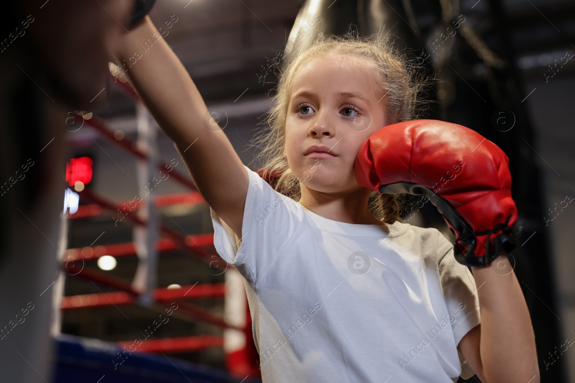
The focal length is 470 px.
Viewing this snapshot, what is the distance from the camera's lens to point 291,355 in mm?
728

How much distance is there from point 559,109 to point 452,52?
2.13m

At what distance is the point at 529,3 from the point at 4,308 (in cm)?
396

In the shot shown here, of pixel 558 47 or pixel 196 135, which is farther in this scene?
pixel 558 47

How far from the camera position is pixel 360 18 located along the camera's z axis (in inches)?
54.6

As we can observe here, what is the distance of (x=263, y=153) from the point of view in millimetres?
1082

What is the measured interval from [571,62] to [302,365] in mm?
3797

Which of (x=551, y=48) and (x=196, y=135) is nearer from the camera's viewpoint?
(x=196, y=135)

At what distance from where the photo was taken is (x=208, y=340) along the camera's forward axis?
104 inches

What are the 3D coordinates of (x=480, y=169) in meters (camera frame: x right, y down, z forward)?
(0.29, -0.03, 0.72)

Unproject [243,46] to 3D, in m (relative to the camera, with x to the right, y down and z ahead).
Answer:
(-0.40, -1.33, 4.34)

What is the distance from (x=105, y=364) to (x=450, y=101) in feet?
5.46

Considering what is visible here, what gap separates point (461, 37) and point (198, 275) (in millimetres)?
5517

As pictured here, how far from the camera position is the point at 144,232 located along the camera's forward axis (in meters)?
2.02

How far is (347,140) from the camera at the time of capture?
80cm

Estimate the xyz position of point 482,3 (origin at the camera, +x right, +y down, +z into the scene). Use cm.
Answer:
(108, -105, 263)

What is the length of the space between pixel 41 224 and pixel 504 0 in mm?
3976

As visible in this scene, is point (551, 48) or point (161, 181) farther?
point (161, 181)

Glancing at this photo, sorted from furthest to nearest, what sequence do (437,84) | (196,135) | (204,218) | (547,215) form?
1. (204,218)
2. (547,215)
3. (437,84)
4. (196,135)

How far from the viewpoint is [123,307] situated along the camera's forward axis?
7195 mm

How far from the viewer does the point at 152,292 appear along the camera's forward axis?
6.29ft

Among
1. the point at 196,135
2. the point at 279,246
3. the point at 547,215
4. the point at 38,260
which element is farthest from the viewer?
the point at 547,215

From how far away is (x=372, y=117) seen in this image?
856mm
